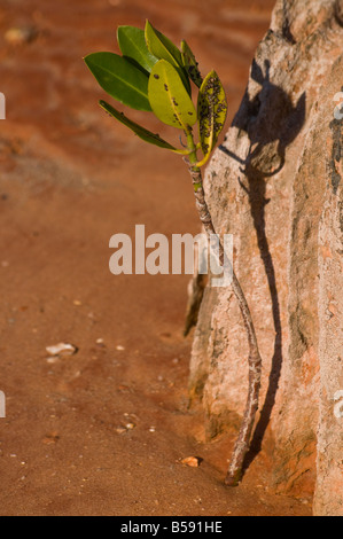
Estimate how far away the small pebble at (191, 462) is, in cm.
288.8
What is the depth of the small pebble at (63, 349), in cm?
376.8
